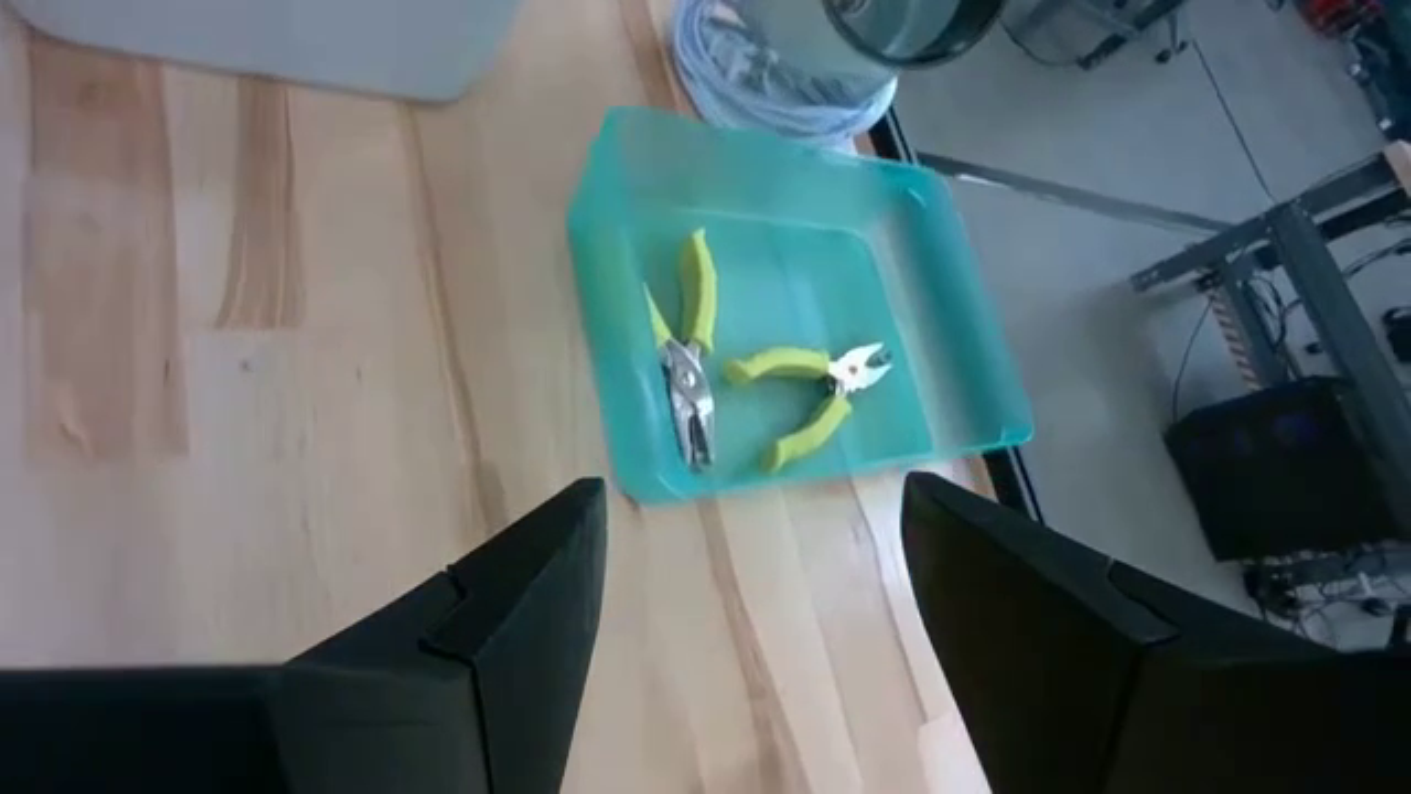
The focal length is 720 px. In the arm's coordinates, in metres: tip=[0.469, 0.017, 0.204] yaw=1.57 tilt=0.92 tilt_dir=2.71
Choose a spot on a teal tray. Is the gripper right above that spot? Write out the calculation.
Teal tray: pixel (834, 234)
Going straight down, the gripper lands at: (463, 651)
Gap right in the image: about 0.210 m
Gap up in the image: about 0.282 m
Image right, in the arm's axes = (cos(yaw), sin(yaw)) = (cos(1.57), sin(1.57)) = (0.001, 1.000)
Image up, in the arm's axes = (-sin(yaw), cos(yaw)) = (-1.000, 0.001)
Move = gap right * image right + gap up * image up = 0.210 * (0.001, 1.000) + 0.282 * (-1.000, 0.001) = (-0.282, 0.210) m
Target = tip + move = (0.469, 0.017) + (-0.282, 0.210) = (0.187, 0.227) m
Length of the move = sqrt((-0.282)^2 + 0.210^2) = 0.352 m
Lined up (within 0.02 m)? 0.352 >= 0.02, so no
